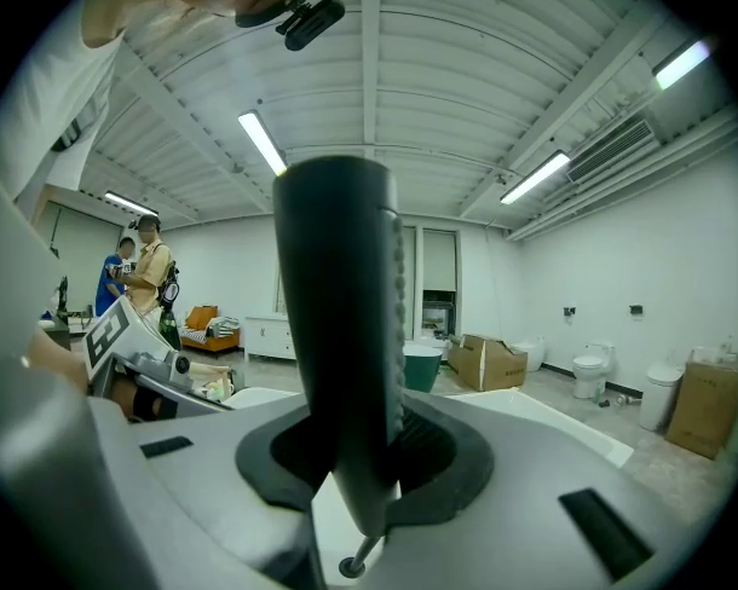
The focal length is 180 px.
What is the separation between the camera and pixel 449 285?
340.9 centimetres

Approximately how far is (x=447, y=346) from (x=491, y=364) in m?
1.094

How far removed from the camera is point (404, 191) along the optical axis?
280.1cm

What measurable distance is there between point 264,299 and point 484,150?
4.221 meters

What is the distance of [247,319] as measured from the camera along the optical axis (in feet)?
8.529

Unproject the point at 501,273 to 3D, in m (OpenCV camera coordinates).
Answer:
(2.691, -0.429, 3.230)

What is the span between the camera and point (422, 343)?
3.187 m

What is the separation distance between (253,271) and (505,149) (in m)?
4.496

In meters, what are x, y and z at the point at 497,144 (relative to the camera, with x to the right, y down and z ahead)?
(1.532, -1.783, 1.519)

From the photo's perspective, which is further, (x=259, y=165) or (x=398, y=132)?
(x=259, y=165)

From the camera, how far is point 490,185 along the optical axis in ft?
6.732

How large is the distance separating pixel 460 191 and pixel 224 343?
479.4 centimetres

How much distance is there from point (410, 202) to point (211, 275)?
4.353 meters

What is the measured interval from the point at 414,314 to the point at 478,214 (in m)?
2.324

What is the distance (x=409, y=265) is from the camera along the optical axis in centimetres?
337.7

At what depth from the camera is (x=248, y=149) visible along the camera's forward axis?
5.551 feet

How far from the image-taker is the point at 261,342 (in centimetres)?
261.3

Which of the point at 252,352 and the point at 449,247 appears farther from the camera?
the point at 449,247

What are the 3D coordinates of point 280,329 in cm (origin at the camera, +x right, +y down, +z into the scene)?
(-137.7, 53.6, 262.9)

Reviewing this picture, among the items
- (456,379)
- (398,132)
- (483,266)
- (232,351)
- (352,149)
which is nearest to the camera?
(398,132)

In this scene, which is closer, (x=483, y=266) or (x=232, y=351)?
(x=232, y=351)

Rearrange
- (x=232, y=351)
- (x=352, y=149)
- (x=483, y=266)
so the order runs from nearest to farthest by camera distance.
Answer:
(x=352, y=149)
(x=232, y=351)
(x=483, y=266)

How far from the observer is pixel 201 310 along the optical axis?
273.5cm
